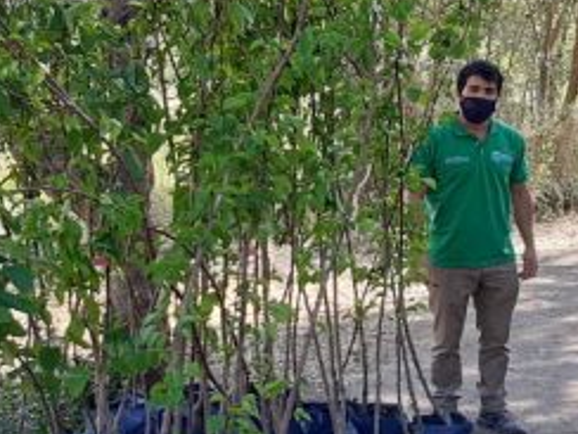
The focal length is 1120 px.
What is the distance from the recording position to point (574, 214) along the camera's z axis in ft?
41.6

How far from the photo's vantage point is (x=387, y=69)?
148 inches

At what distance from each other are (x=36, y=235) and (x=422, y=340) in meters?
5.24

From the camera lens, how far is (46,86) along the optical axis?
289cm

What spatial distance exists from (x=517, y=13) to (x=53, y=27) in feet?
34.4

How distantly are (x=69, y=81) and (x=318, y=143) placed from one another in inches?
36.7

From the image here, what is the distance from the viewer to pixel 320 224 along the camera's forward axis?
3379 mm

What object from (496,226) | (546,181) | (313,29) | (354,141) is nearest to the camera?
(313,29)

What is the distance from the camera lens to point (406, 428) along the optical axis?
13.9 ft

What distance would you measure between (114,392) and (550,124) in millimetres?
8794

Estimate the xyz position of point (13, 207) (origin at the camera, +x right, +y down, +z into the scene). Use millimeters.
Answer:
(-697, -23, 2927)

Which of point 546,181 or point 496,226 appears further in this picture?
point 546,181

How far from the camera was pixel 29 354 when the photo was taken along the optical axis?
2.78m

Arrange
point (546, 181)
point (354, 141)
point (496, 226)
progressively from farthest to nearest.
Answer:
point (546, 181)
point (496, 226)
point (354, 141)

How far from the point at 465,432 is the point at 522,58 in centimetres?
921

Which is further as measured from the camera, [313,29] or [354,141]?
[354,141]

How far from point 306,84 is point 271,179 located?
383mm

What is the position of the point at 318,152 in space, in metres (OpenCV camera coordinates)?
(0.09, -0.18, 3.21)

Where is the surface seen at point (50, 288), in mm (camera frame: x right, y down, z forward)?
(-646, 195, 3134)

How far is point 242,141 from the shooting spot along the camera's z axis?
2.75m

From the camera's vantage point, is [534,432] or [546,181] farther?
[546,181]

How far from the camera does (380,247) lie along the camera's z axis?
4.18 metres

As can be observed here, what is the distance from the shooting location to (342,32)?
319 cm
